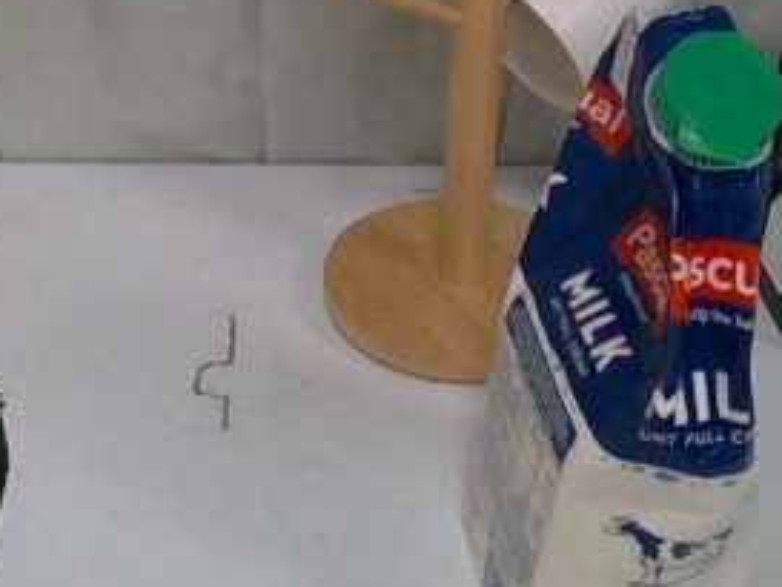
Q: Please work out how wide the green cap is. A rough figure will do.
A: About 30 millimetres.
